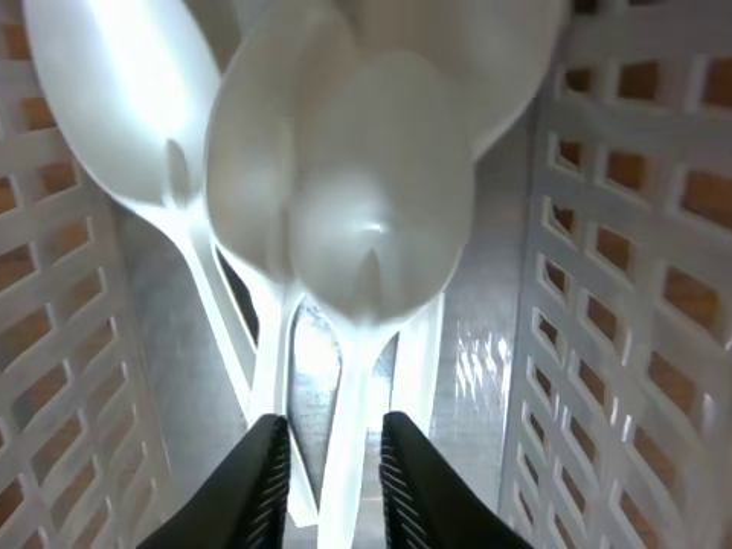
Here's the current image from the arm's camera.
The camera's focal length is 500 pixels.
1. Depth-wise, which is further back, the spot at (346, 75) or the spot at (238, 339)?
The spot at (238, 339)
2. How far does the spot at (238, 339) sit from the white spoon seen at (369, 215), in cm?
Approx. 5.9 cm
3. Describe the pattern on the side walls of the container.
A grid of four-sided holes
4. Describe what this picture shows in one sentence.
A gripper with two black ridged fingers reaches toward several white spoons lying in a pale container with perforated sides.
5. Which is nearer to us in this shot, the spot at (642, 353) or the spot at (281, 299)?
The spot at (642, 353)
